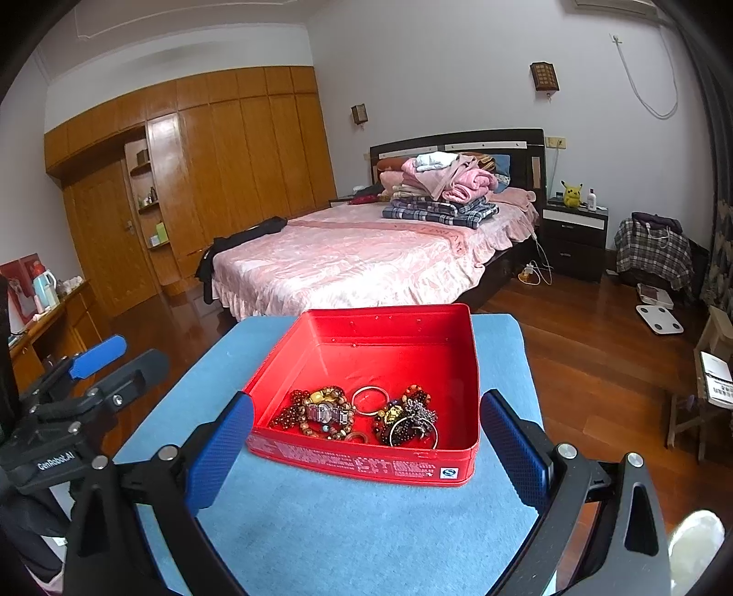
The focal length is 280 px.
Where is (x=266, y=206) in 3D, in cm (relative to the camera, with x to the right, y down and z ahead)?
(-122.7, -130.3, 313.5)

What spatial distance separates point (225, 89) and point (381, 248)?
123.46 inches

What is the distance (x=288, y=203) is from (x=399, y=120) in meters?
1.715

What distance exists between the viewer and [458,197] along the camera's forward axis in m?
1.216

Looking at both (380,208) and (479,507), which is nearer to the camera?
(479,507)

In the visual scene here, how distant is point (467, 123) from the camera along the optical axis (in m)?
1.962

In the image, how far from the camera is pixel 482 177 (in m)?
1.204

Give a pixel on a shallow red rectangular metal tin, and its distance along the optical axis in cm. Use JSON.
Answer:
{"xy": [361, 458], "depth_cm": 21.8}

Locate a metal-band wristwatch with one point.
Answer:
[328, 415]

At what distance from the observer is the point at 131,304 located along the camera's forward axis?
2.611 m

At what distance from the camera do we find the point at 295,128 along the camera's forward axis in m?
3.010

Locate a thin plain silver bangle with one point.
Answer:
[369, 394]

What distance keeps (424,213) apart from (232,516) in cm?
143.9

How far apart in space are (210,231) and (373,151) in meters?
2.091

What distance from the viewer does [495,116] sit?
5.737 feet

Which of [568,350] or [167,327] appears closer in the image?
[568,350]

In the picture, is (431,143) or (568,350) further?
(431,143)

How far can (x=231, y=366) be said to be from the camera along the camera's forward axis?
449 mm

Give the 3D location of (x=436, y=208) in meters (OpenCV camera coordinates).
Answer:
(0.350, -0.525, 1.320)

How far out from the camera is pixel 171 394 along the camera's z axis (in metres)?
0.398
